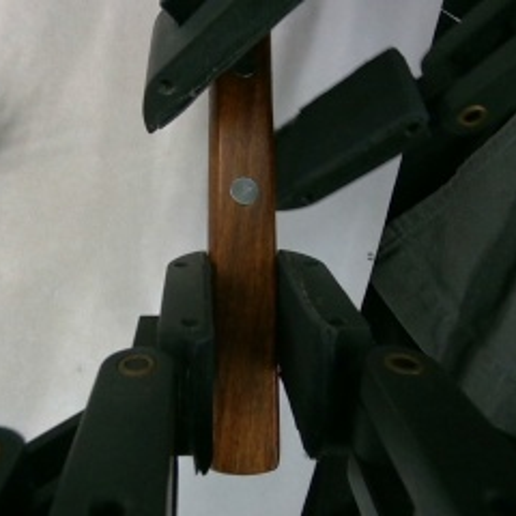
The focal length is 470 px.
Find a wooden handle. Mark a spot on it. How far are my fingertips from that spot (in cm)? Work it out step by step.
Where the fingertips would meet: at (246, 285), depth ≈ 11.2 cm
Wooden handle: at (239, 220), depth ≈ 8.8 cm
Forward = object depth - fingertip depth = 8.8 - 11.2 = -2.4 cm
Right of the fingertips ≈ -0.4 cm
Down from the fingertips ≈ -1.4 cm
Straight-line distance = √(forward² + right² + down²) = √((-2.4)² + (-0.4)² + (-1.4)²) = 2.8 cm
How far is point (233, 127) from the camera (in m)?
0.088
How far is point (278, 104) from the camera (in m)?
0.159
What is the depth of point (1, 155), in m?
0.142
